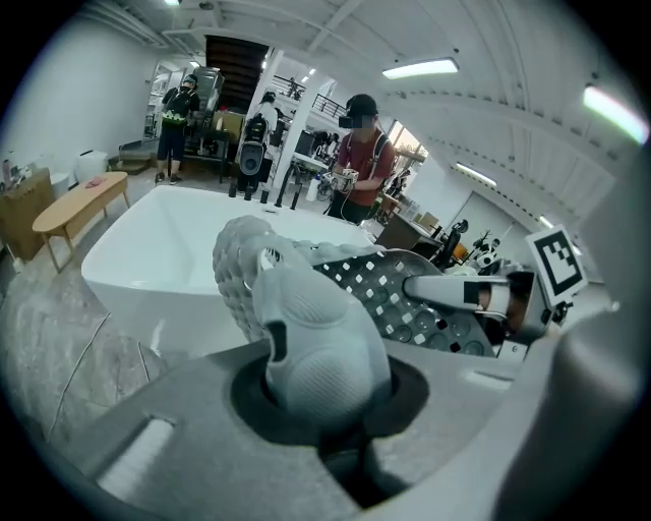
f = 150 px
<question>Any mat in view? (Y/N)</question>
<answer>Y</answer>
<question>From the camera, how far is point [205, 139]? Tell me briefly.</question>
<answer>Along the camera's viewing axis, point [205, 139] is 1.81 meters out.</answer>
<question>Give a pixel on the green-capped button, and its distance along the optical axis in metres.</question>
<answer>There isn't a green-capped button in this view.</answer>
